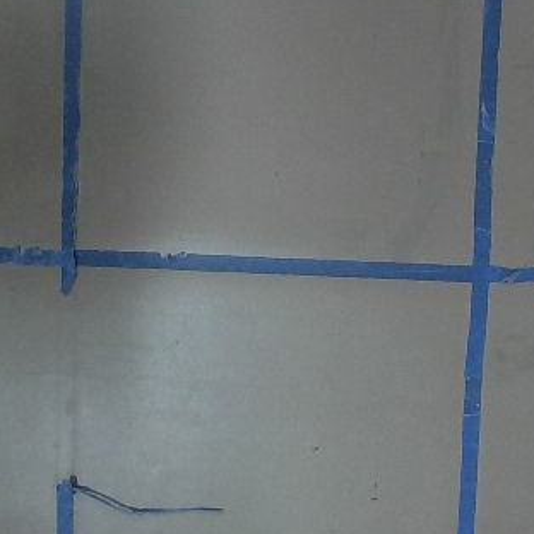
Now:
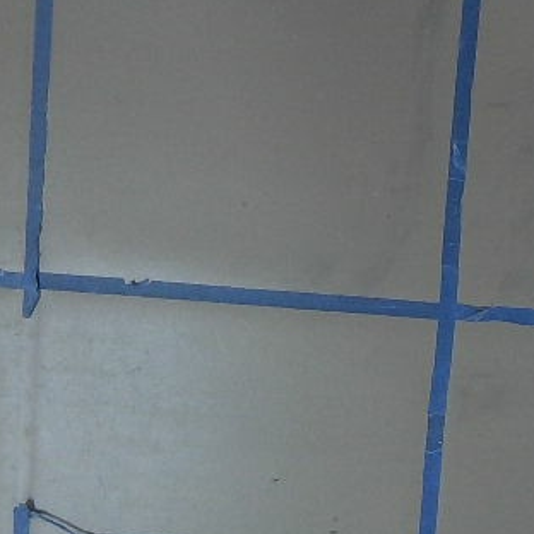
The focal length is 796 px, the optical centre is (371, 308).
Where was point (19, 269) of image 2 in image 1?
[56, 247]
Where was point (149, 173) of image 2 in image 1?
[182, 147]
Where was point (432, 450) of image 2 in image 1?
[470, 414]
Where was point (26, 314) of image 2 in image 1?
[64, 291]
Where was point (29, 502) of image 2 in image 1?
[72, 478]
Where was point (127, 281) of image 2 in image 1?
[163, 255]
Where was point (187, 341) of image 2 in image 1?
[224, 313]
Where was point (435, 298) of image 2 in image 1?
[468, 261]
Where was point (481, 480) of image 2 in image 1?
[520, 441]
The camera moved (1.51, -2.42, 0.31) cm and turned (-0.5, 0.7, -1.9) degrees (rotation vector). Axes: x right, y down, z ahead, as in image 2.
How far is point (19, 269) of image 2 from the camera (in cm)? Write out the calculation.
Match in image 1: (56, 247)
Lens distortion: small
With the camera's turn undone = (56, 247) rotated by (0.5, -0.7, 1.9) degrees = (47, 229)
Disparity in y = 229 - 269 = -40 px
Pixels from centre = 229 - 308 = -79 px
Depth = (focal length * move down - pixels from centre * move ahead) / disparity = (796 * (-2.42) - (-79) * 0.31) / (-40) = (-1926.32 - (-24.49)) / (-40) = -1901.83 / (-40) = 47.5 cm
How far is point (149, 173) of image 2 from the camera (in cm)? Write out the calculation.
Match in image 1: (182, 147)
Lens distortion: small
With the camera's turn undone = (182, 147) rotated by (0.5, -0.7, 1.9) degrees = (177, 133)
Disparity in y = 133 - 173 = -40 px
Pixels from centre = 133 - 308 = -175 px
Depth = (focal length * move down - pixels from centre * move ahead) / disparity = (796 * (-2.42) - (-175) * 0.31) / (-40) = (-1926.32 - (-54.25)) / (-40) = -1872.07 / (-40) = 46.8 cm
